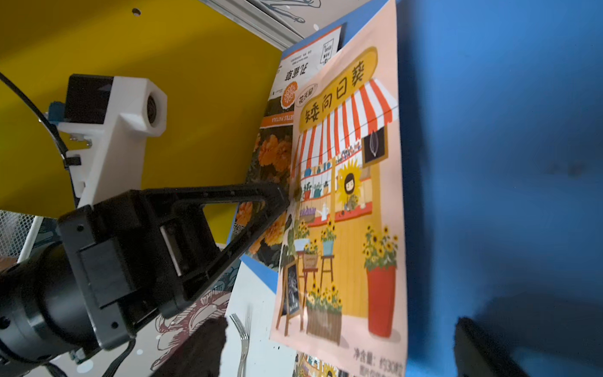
Tell me which of pixel (583, 119) and pixel (446, 88) sits nearer to the lens.
Pixel (583, 119), by the look of it.
Tell me which of pixel (557, 282) and pixel (304, 63) sits nearer to the lens.
Pixel (557, 282), by the look of it.
I'd like the distance from the camera to pixel (527, 164). In mm, please.
Roughly 89 mm.
the depth at pixel (479, 360)? In mm, please.
It's roughly 77 mm from the lens.
I want to know how far pixel (446, 88) is from pixel (527, 164). In mm, please.
Looks like 49 mm.
